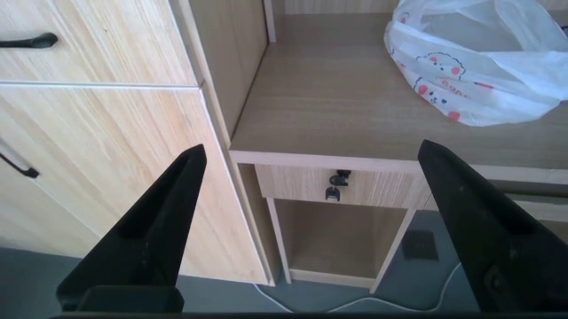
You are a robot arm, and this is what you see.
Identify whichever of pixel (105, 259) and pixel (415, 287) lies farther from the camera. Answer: pixel (415, 287)
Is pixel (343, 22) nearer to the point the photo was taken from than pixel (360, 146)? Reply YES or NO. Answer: NO
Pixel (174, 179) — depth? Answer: roughly 0.108 m
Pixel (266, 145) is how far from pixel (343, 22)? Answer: roughly 0.387 m
